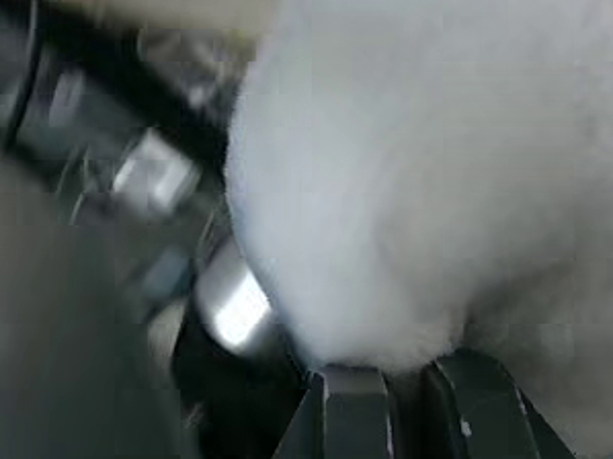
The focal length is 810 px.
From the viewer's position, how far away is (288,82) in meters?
0.091

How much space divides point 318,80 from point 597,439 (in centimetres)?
5.3

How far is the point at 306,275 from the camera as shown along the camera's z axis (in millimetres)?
89

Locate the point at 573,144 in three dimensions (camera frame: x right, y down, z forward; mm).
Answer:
(27, -8, 82)

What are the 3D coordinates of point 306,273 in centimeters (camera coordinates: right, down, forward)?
(0.0, 0.5, 8.9)

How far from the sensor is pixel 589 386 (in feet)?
0.299

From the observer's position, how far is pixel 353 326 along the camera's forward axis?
0.286ft

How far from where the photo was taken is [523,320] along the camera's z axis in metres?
0.088

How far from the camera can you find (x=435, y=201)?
0.271 feet

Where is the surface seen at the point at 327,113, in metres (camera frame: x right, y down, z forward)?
(0.002, -0.012, 0.088)

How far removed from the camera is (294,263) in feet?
0.296

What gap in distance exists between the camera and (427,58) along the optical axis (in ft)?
0.278

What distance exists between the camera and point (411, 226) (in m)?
0.083
